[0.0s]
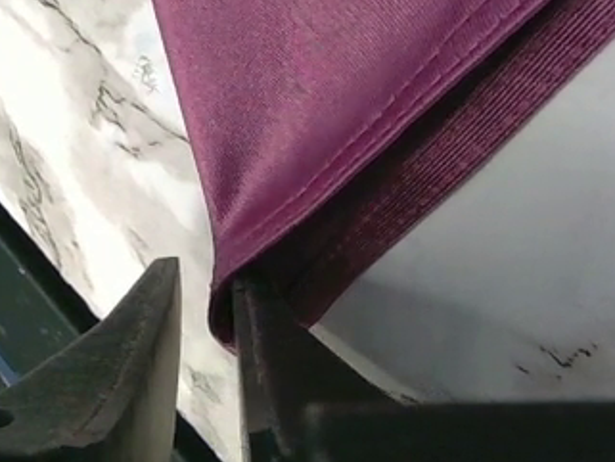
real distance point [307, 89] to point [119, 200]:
7.0 cm.
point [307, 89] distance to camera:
12.1 cm.
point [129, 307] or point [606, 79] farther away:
Point [129, 307].
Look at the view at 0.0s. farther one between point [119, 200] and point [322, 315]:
Point [119, 200].
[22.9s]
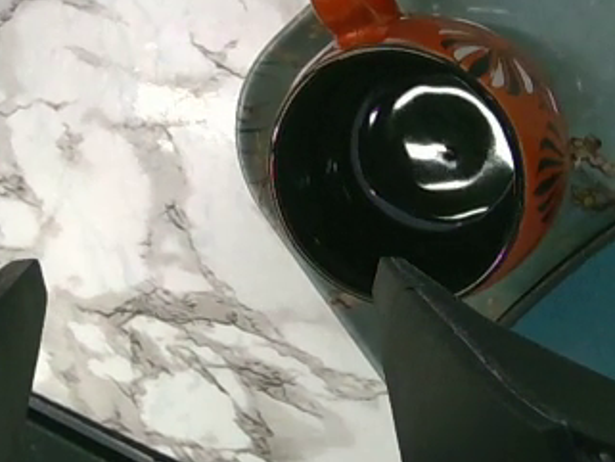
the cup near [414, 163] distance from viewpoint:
24.4 cm.
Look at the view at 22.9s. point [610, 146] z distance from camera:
23.5 cm.
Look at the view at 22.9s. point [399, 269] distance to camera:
13.6 cm.
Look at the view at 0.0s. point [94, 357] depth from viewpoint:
9.4 cm.
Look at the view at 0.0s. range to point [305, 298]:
14.3 cm.
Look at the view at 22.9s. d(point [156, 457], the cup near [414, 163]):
20.9 cm.
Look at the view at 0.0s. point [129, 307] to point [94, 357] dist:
2.1 cm.
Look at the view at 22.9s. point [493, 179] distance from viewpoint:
23.7 cm.
